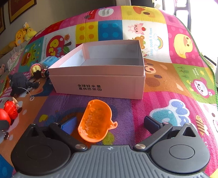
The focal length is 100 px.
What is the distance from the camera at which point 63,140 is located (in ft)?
0.20

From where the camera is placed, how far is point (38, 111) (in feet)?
0.61

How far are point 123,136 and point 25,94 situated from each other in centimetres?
31.6

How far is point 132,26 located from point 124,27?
33 mm

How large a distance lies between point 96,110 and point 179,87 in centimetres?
21.9

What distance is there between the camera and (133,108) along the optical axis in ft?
0.56

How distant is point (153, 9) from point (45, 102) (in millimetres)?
577

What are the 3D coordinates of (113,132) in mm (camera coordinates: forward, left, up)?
(140, -5, -59)

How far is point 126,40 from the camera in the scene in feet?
0.95

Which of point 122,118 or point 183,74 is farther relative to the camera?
point 183,74

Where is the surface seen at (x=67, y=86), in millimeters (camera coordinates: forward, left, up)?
(203, 90, 11)

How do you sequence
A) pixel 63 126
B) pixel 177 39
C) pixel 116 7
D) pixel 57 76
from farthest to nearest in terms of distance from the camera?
pixel 116 7 → pixel 177 39 → pixel 57 76 → pixel 63 126

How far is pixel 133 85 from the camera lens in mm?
167

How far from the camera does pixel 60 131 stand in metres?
0.07

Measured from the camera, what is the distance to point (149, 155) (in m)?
0.05

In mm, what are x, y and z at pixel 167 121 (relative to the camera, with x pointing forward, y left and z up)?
(140, -92, -46)

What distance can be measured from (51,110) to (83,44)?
251 millimetres

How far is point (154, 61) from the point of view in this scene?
33.9 cm

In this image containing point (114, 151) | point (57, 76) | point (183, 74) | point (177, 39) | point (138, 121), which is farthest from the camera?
point (177, 39)

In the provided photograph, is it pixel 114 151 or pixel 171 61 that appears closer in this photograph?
pixel 114 151

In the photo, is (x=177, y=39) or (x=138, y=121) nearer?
(x=138, y=121)

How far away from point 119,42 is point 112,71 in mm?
191

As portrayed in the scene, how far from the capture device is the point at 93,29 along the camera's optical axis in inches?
14.17
